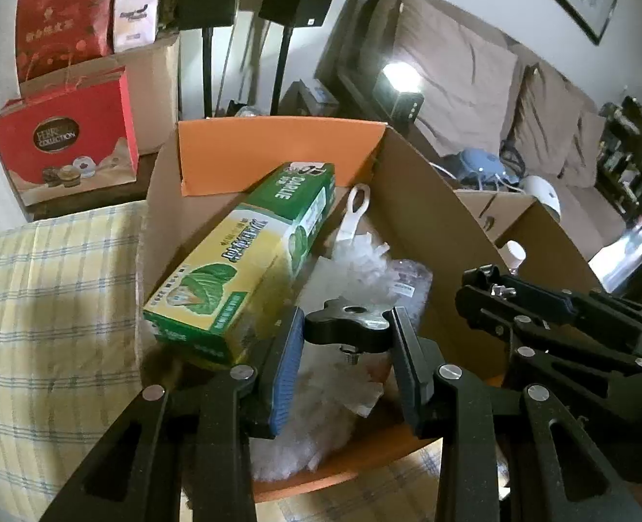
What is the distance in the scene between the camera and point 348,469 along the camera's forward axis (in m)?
0.110

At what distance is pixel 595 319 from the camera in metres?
0.110

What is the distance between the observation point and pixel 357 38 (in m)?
0.775

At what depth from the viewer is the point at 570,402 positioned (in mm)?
63

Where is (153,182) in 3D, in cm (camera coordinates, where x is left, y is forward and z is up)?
(12.4, 19.1, 5.5)

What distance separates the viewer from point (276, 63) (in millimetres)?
850

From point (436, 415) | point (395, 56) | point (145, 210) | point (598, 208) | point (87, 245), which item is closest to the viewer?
point (436, 415)

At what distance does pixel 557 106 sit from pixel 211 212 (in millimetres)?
1460

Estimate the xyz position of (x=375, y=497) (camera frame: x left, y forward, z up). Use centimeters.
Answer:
(-3.6, 16.9, -17.8)

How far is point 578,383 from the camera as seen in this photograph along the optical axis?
0.229ft

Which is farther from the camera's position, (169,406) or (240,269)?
(240,269)

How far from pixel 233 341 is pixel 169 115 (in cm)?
62.3

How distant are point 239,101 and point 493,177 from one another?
884 mm

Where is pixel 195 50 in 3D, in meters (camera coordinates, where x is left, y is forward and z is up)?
(0.400, 0.688, 0.625)

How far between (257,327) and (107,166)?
56.3cm

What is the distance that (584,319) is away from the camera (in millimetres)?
115

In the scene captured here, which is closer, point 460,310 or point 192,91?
point 460,310

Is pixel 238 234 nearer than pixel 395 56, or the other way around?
pixel 238 234

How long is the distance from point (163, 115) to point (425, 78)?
690 mm

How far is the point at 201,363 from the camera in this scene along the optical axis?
0.148m

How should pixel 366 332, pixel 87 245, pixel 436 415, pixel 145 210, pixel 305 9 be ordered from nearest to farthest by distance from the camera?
pixel 436 415 < pixel 366 332 < pixel 145 210 < pixel 87 245 < pixel 305 9

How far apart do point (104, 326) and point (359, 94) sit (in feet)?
2.358

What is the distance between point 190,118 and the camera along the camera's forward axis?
0.848 m
